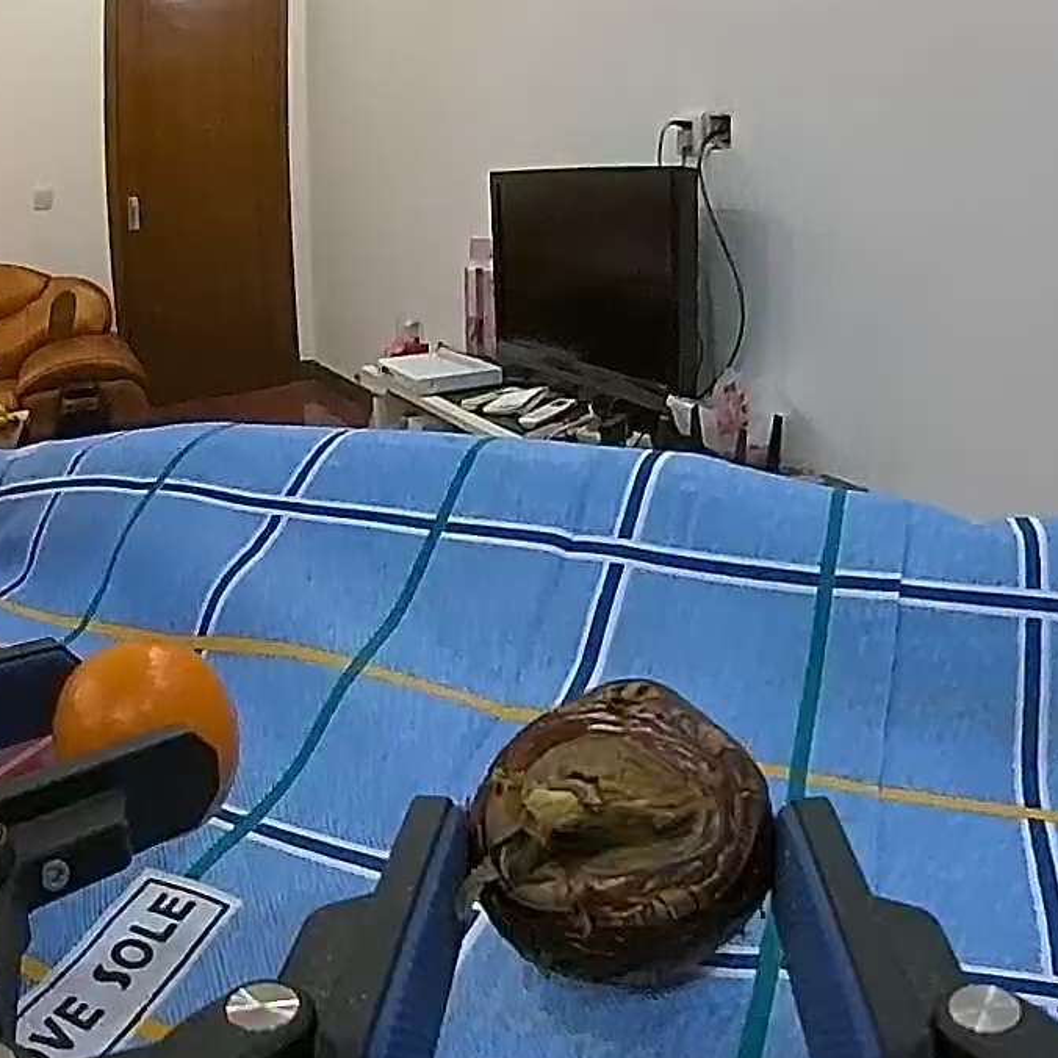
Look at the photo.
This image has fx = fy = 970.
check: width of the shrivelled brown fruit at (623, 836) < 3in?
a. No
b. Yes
b. Yes

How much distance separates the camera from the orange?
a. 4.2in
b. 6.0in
b. 6.0in

